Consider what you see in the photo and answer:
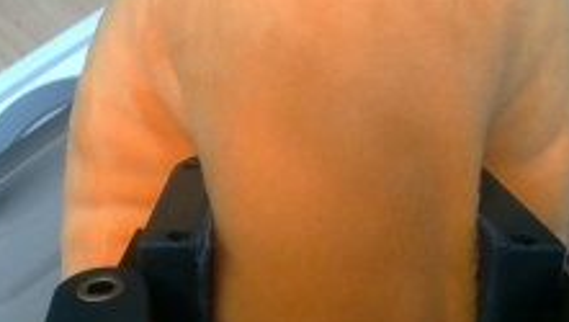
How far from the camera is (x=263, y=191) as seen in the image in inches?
3.15

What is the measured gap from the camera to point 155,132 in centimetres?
9.8

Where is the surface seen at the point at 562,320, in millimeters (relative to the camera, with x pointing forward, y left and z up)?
(73, -36, -21)

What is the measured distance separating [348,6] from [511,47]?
2.9 cm

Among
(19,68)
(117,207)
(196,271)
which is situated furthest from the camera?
(19,68)

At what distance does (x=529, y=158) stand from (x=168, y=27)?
0.071 metres

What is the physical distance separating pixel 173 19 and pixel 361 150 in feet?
0.114

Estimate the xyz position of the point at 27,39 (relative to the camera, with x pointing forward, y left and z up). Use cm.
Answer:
(38.6, 18.0, 8.4)

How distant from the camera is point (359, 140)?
0.258ft

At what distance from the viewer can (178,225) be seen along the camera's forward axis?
0.079 m

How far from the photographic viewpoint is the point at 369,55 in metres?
0.078

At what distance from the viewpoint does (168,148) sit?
0.325ft

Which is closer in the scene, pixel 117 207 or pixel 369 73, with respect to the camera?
pixel 369 73

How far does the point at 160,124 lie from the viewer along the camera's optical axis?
0.096 metres

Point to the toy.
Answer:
[330, 122]

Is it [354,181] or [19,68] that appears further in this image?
[19,68]

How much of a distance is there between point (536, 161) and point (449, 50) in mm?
41

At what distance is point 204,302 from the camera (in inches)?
3.07
